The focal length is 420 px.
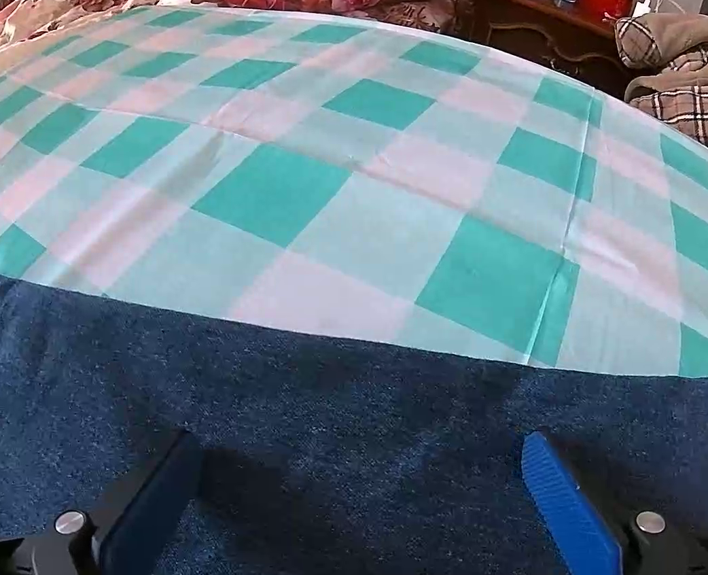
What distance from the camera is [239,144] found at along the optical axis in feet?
0.72

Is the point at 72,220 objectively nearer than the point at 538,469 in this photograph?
No

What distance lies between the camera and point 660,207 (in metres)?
0.20

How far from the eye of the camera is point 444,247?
6.73 inches

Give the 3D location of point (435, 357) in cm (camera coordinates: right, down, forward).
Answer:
(2.4, 2.0, 12.1)

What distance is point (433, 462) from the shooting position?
0.335 ft

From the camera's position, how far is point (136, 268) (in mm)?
162

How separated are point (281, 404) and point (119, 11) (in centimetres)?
88.7

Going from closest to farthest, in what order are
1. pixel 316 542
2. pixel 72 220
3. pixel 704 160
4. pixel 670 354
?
pixel 316 542 → pixel 670 354 → pixel 72 220 → pixel 704 160

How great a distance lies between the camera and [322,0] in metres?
0.71

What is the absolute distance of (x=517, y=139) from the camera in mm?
234

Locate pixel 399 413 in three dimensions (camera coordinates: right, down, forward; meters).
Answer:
(0.012, 0.034, 0.110)

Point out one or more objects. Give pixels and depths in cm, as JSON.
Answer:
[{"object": "teal-and-white checked sheet", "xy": [294, 178], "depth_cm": 19.9}, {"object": "dark wooden nightstand", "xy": [533, 15], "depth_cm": 71.7}]

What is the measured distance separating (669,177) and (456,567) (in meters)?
0.29

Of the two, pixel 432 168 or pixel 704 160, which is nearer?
pixel 432 168

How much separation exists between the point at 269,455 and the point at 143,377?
4.8cm

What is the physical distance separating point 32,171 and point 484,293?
0.957 feet

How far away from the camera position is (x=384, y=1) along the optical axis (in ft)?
2.71
